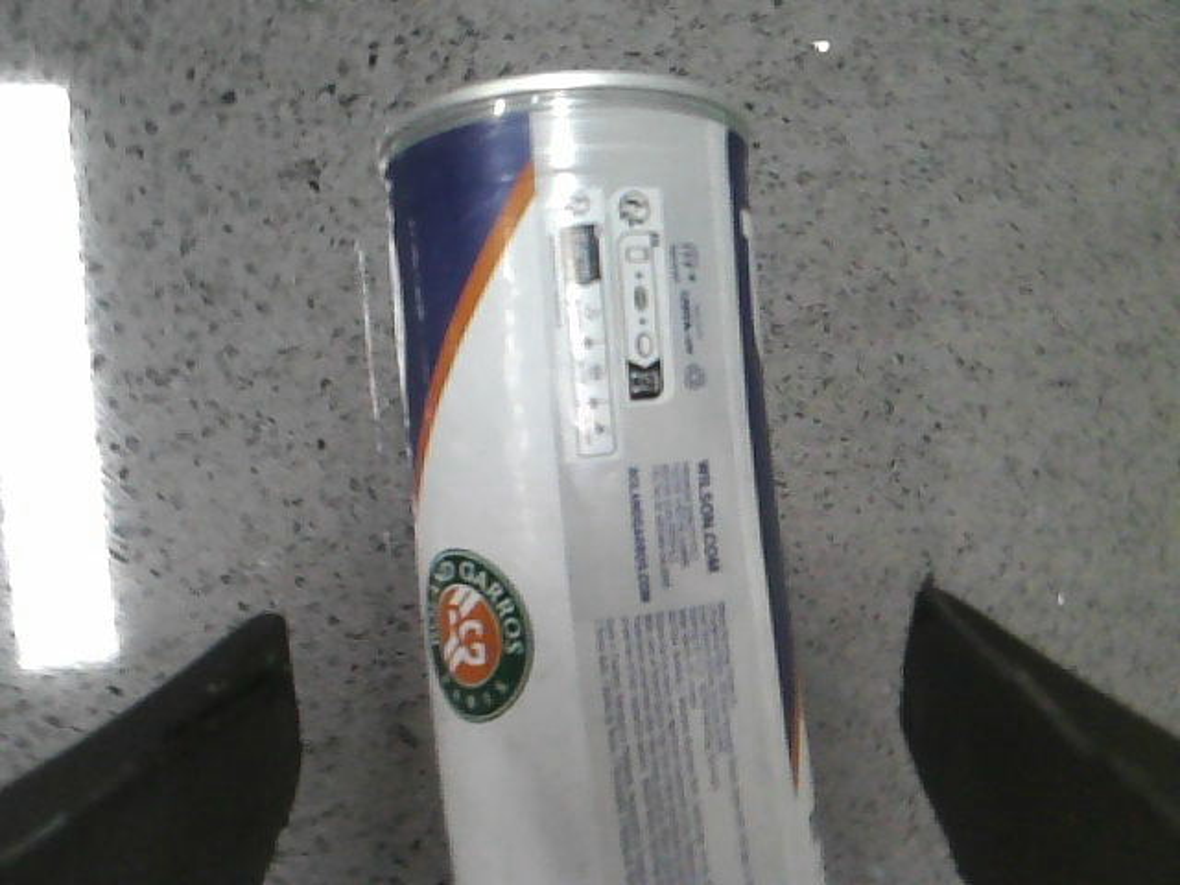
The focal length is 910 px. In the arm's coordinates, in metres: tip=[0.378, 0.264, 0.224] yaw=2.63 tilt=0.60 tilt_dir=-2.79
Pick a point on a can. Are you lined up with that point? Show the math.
Can: at (620, 738)
Where the gripper would land if lowered vertically: (521, 635)
Offset right in the image ~ 0.016 m
Offset up in the image ~ -0.018 m
Image right, in the arm's axes = (cos(yaw), sin(yaw)) = (cos(2.63), sin(2.63)) = (-0.872, 0.490)
Image up, in the arm's axes = (-sin(yaw), cos(yaw)) = (-0.490, -0.872)
Move = offset right * image right + offset up * image up = 0.016 * (-0.872, 0.490) + (-0.018) * (-0.490, -0.872) = (-0.005, 0.024) m
Target = tip + move = (0.378, 0.264) + (-0.005, 0.024) = (0.373, 0.288) m
Length of the move = sqrt((-0.005)**2 + 0.024**2) = 0.025 m
Lined up (within 0.02 m)? 0.025 >= 0.02, so no
